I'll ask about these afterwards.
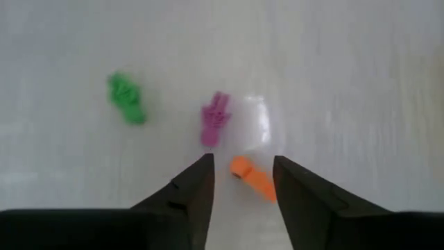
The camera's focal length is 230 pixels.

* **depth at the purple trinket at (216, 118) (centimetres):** 14.9
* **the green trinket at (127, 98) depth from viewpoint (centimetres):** 14.3
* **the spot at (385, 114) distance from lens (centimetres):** 15.7
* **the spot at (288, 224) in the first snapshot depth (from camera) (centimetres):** 8.8
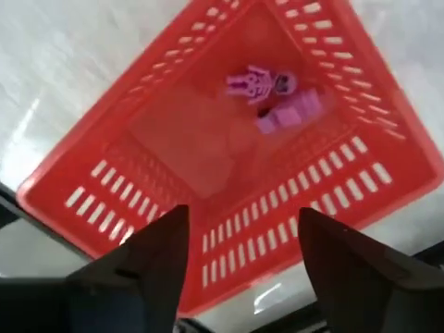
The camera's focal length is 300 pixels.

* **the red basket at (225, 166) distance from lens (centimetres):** 17.6
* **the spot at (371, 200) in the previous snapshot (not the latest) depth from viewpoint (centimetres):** 15.2
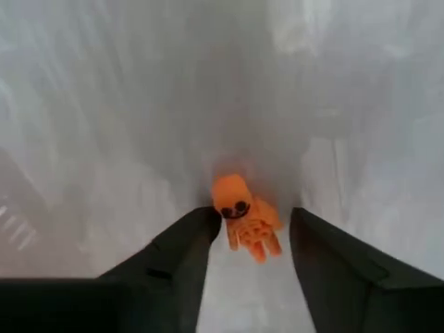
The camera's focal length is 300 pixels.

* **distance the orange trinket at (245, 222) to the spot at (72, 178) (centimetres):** 6.0
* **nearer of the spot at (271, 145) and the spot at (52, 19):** spot at (52, 19)
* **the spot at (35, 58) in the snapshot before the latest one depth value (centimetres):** 15.2
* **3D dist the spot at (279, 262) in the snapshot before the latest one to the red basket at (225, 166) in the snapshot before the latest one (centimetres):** 6.2
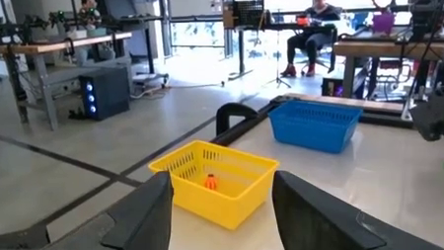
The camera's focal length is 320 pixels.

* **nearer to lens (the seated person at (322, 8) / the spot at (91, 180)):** spot at (91, 180)
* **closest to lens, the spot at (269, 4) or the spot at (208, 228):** spot at (208, 228)
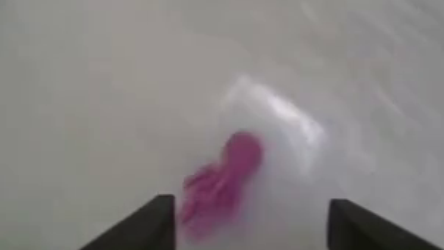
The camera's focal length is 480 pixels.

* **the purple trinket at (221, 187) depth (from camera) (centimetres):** 15.2
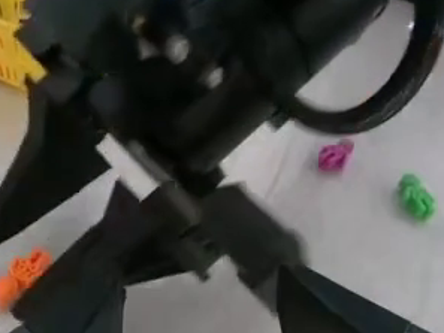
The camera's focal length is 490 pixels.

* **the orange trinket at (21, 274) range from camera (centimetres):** 23.1
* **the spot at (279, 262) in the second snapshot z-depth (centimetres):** 14.1
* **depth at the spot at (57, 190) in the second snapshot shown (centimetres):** 13.9
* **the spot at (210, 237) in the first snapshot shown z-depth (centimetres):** 14.7
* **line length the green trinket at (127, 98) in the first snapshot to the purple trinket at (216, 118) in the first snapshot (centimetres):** 5.8
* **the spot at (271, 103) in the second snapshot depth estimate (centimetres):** 15.6
